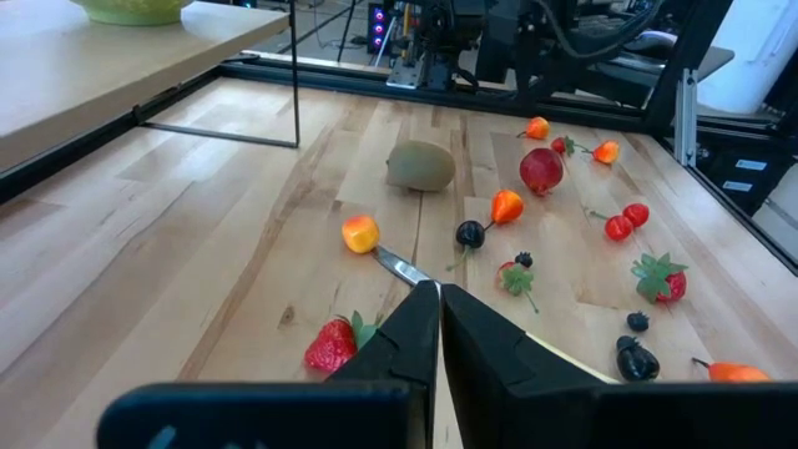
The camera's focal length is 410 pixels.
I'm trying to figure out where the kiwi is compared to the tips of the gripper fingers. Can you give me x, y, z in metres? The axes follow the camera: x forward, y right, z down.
(0.306, 0.007, -0.087)
